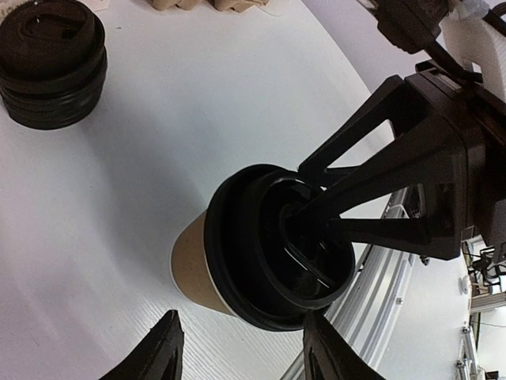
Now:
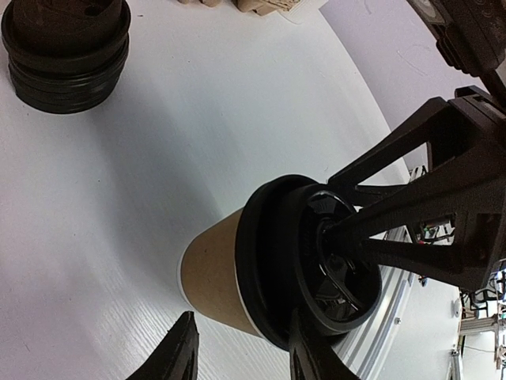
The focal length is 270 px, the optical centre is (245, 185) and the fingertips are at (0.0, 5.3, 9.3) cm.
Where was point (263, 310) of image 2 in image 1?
[233, 293]
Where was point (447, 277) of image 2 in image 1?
[417, 248]
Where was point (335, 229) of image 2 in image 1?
[302, 212]
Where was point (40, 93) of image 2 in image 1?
[31, 113]
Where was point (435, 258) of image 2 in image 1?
[403, 231]
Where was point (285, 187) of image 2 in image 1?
[249, 177]
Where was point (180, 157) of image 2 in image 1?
[166, 158]
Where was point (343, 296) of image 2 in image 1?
[312, 275]
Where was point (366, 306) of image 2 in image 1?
[338, 284]
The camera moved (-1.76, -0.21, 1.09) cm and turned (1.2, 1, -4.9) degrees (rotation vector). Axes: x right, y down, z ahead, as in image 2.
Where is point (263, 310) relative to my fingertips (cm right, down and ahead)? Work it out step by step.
In image 1: (233, 293)
Lens distortion: too large to triangulate
Depth ~ 9.6 cm
Right of the camera ~ 0.7 cm
Down from the camera ~ 4.8 cm
From the fingertips = (right, down, depth) - fingertips = (0.7, 4.8, 9.6) - (0.0, 5.3, 9.3) = (0.7, -0.5, 0.3) cm
Between the fingers? yes
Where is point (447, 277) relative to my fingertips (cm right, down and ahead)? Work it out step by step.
In image 1: (417, 248)
Lens distortion: too large to triangulate
Depth ~ 8.9 cm
Right of the camera ~ 8.8 cm
Down from the camera ~ 4.0 cm
From the fingertips = (right, down, depth) - fingertips = (8.8, 4.0, 8.9) - (0.0, 5.3, 9.3) = (8.8, -1.3, -0.4) cm
Between the fingers? no
